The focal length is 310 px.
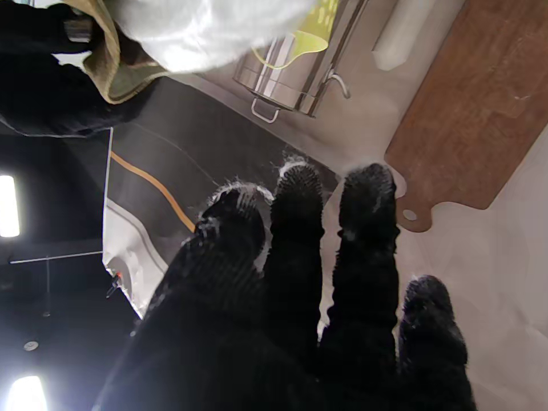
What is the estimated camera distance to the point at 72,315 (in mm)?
3815

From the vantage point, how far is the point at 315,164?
1.871ft

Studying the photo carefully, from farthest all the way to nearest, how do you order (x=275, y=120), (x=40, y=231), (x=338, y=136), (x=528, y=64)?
(x=40, y=231) > (x=275, y=120) > (x=338, y=136) > (x=528, y=64)

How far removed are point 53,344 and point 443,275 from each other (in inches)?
171.38

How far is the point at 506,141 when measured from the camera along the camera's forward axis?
379mm

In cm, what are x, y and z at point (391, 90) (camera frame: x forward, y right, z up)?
(47.3, 17.7, 17.3)

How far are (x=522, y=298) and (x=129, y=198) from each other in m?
1.120

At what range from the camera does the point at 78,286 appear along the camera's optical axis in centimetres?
407.2

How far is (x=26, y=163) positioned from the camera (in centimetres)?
454.8

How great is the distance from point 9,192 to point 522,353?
472.5cm

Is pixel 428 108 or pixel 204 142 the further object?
pixel 204 142

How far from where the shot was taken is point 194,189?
0.845 meters

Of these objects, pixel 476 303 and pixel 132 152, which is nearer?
pixel 476 303

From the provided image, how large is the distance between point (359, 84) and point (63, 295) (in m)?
4.614

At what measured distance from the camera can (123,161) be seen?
3.555ft

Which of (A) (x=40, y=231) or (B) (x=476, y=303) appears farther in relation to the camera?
(A) (x=40, y=231)

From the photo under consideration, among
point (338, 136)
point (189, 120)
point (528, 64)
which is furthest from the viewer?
point (189, 120)

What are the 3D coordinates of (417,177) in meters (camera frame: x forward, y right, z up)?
(0.451, 0.209, 0.041)

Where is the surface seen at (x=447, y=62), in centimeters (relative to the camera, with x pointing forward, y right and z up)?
(42.1, 23.4, 19.2)

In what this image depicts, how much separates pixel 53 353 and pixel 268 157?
4061mm

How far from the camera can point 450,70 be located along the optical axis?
1.374 ft

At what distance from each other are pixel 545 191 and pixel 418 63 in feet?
0.772

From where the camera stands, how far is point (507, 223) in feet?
1.241
